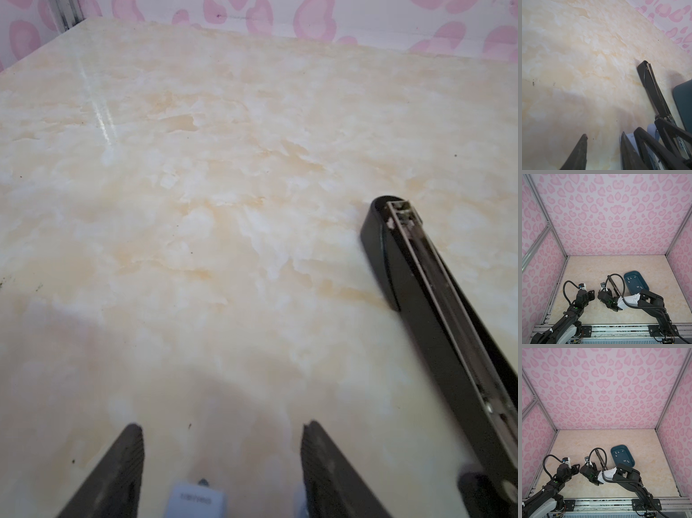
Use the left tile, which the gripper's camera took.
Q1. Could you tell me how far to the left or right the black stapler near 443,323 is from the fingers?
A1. Right 106 millimeters.

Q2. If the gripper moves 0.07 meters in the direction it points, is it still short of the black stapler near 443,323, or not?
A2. No.

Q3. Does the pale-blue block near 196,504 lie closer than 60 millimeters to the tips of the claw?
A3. Yes.

